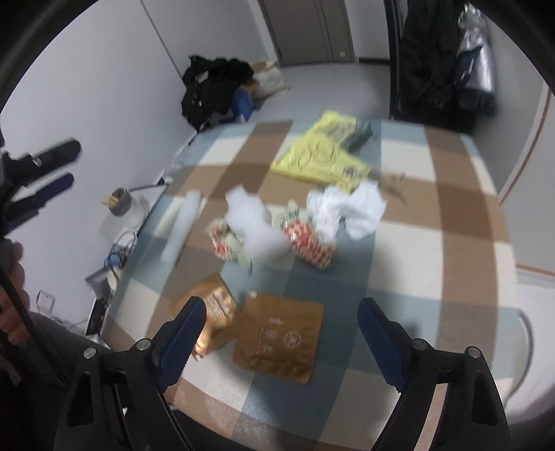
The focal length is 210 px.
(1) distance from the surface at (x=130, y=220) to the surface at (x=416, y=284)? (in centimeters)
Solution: About 91.0 cm
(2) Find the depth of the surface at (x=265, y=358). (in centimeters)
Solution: About 14.1 cm
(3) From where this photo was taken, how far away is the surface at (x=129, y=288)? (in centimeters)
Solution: About 20.8 cm
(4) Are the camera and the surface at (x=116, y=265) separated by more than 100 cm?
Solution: No
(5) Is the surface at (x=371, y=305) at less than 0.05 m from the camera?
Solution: No
